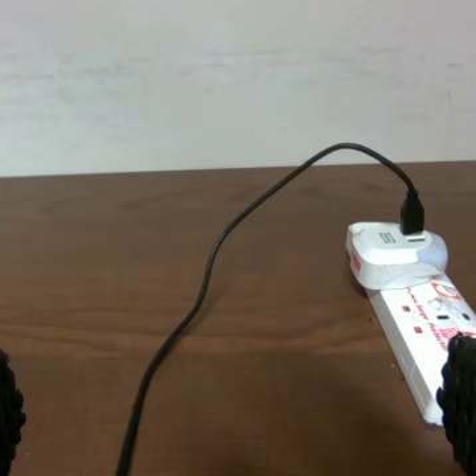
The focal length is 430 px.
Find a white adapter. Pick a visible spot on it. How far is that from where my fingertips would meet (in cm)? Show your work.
Where the fingertips would meet: pixel (218, 393), depth ≈ 9.5 cm
White adapter: pixel (398, 263), depth ≈ 32.0 cm
Ahead = object depth − fingertip depth = 32.0 − 9.5 = 22.5 cm
Right of the fingertips ≈ 13.4 cm
Down from the fingertips ≈ -1.4 cm
Total distance = √(ahead² + right² + down²) = √(22.5² + 13.4² + (-1.4)²) = 26.2 cm
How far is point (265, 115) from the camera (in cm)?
58.2
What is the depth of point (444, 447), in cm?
24.8
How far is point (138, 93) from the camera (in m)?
0.570
